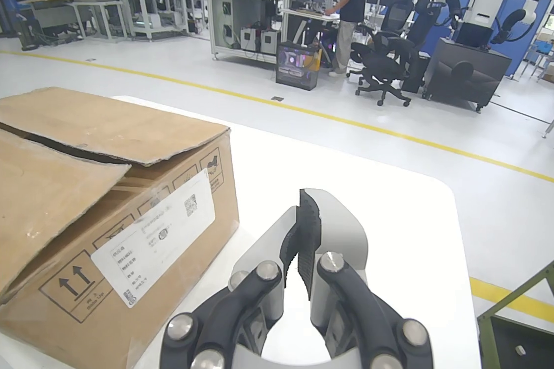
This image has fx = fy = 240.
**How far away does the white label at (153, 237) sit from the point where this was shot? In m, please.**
0.21 meters

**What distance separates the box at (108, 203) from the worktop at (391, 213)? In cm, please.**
42 centimeters

